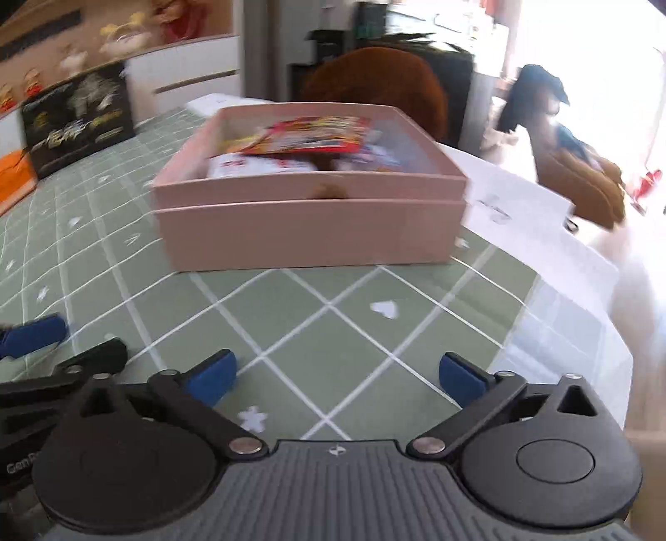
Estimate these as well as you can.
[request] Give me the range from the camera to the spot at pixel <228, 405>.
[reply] ~130 mm
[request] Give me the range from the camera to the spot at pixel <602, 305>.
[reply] ~186 mm
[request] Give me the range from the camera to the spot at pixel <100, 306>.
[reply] ~165 mm
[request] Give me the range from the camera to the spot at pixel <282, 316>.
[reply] ~170 mm
